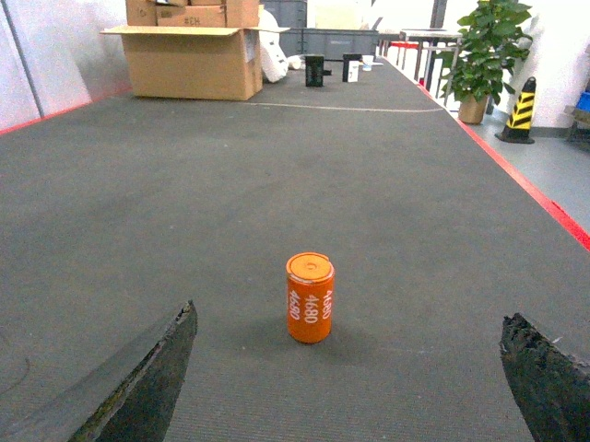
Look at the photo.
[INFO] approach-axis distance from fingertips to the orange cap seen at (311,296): 18 cm
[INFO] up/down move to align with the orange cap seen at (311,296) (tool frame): 15 cm down
